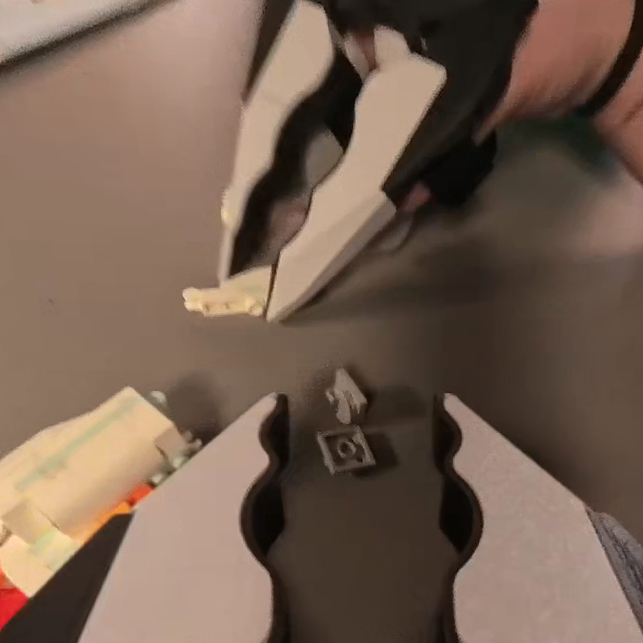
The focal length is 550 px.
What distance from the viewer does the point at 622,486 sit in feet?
0.62

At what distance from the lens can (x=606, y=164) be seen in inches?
13.14

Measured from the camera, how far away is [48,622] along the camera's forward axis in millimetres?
70

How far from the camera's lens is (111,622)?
69 mm

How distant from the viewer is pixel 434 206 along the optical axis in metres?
0.29

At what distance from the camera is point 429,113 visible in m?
0.20

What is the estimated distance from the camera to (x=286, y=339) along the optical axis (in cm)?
22.9

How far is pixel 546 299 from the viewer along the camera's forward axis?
0.836 feet
